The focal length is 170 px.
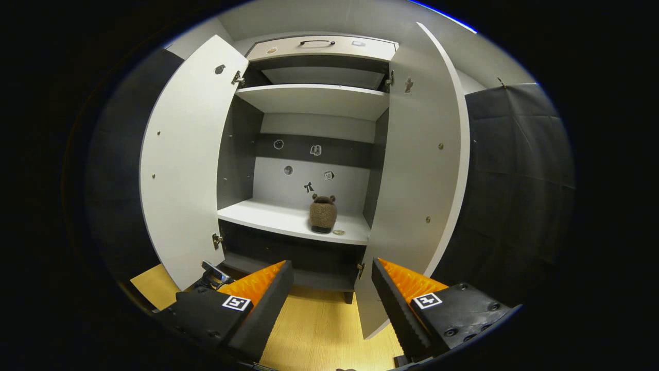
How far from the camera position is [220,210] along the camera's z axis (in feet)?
1.455

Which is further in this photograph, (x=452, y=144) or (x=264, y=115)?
(x=264, y=115)

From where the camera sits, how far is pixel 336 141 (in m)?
0.641

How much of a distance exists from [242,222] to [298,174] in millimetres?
332

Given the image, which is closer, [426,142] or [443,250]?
[443,250]

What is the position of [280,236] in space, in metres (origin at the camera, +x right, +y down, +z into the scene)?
(-0.222, 0.233, 0.681)

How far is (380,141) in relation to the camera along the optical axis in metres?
0.510

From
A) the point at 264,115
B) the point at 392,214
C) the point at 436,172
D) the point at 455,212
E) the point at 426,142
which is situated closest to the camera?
the point at 455,212

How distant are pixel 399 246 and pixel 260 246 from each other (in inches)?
22.17

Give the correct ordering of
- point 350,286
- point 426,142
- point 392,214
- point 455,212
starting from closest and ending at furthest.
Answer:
1. point 455,212
2. point 426,142
3. point 392,214
4. point 350,286

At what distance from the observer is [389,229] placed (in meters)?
0.276

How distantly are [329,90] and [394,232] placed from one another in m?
0.433

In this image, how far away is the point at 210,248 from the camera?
0.367m

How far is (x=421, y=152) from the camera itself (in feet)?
0.656

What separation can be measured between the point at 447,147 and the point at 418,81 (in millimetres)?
164

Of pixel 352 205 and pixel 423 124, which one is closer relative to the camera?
pixel 423 124

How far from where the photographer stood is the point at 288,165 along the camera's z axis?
665 mm

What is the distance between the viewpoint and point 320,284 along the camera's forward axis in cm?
42.4

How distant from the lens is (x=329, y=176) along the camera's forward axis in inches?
26.16

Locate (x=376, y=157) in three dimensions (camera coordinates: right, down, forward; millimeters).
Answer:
(161, -127, 556)

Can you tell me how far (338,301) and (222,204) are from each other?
55.7 centimetres

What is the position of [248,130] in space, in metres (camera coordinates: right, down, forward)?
(-0.316, -0.258, 0.539)

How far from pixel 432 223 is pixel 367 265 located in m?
0.265
